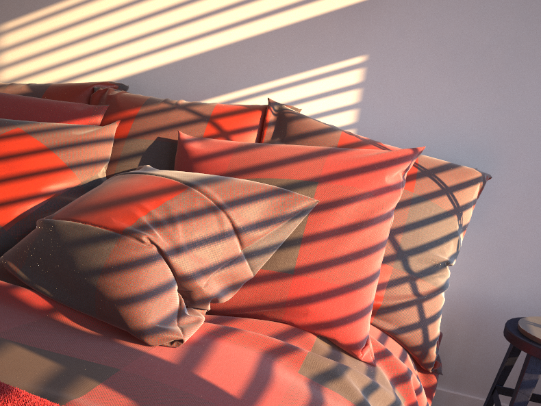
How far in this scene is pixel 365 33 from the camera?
7.08ft

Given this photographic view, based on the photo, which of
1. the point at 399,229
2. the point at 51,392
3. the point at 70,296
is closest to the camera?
the point at 51,392

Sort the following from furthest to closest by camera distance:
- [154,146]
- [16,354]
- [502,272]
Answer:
[502,272], [154,146], [16,354]

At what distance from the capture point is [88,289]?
1.27 meters

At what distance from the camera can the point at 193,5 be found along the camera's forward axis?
2305mm

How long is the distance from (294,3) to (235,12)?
22cm

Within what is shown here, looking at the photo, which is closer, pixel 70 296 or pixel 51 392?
pixel 51 392

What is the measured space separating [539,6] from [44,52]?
1852mm

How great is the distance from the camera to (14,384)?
935 millimetres

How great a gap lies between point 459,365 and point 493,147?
785 mm

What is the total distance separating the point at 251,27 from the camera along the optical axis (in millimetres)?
2258

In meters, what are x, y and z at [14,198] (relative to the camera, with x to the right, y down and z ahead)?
(-0.71, -0.01, 1.65)

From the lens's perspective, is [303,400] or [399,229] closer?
[303,400]

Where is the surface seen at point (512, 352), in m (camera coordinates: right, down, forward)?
(0.74, 0.46, 1.88)

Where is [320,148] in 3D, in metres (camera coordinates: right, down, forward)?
(0.14, -0.15, 1.73)

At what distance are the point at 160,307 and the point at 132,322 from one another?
0.23 ft

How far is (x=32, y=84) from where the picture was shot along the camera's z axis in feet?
7.52

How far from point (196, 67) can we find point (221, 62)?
101mm

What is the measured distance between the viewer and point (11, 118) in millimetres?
1977

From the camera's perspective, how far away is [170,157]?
1.95 metres

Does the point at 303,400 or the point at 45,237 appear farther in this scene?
the point at 45,237

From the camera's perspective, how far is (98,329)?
1.27 metres

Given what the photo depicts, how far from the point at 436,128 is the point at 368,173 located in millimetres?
624
